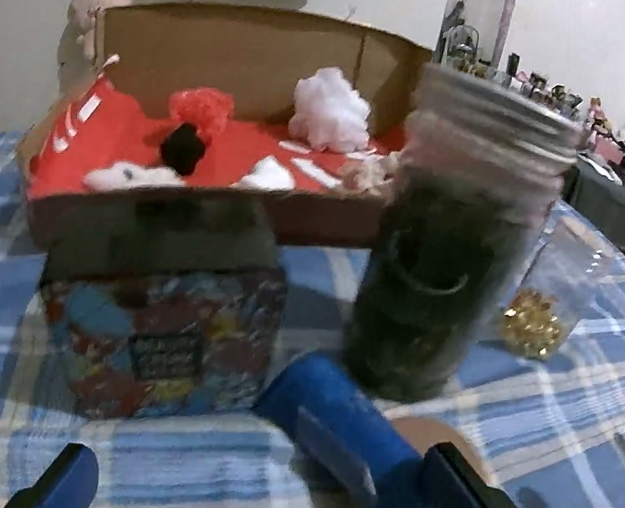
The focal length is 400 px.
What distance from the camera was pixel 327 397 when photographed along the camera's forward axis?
12.7 centimetres

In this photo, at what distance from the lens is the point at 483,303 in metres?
0.130

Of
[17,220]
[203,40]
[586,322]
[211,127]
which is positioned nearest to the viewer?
[17,220]

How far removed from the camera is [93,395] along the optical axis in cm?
11.0

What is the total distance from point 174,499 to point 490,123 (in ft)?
0.481

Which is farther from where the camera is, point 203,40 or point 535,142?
point 203,40

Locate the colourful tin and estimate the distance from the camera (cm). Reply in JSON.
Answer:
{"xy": [165, 351], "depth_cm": 10.8}

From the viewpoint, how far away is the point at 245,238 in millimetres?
113

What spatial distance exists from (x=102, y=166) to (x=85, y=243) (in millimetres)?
186

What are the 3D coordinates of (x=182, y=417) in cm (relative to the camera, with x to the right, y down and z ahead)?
(-4.6, 5.7, 12.6)

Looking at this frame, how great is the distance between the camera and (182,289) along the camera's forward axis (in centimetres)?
9.8

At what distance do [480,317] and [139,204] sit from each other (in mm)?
124

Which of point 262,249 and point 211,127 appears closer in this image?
point 262,249

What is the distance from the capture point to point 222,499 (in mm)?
105

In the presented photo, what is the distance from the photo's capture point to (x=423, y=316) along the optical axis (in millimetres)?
135

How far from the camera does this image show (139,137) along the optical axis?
343 mm

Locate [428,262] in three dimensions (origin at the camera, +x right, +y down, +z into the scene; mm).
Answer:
(38, 2, 127)

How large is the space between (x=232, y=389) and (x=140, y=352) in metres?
0.037
